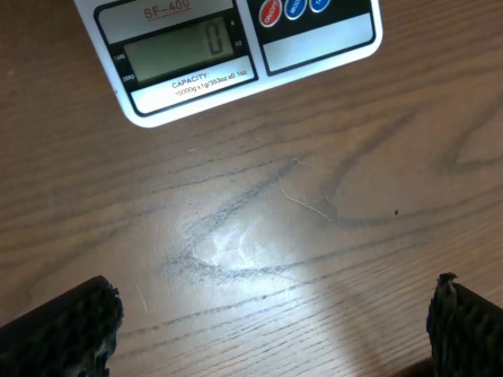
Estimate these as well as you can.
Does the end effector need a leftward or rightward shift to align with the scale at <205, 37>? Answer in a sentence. In the photo, the scale at <205, 37> is found to the left of the gripper.
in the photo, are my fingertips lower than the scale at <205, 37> Yes.
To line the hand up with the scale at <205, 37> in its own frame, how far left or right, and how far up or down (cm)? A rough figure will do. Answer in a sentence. To line the gripper up with the scale at <205, 37> in its own frame, it should move 4 cm to the left and 5 cm up.
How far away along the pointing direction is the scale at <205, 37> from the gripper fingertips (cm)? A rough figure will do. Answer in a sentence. In the pointing direction, the distance still to close between the jaws and the scale at <205, 37> is 13 cm.
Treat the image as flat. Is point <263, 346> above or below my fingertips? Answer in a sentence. In the image, point <263, 346> is below the fingertips.
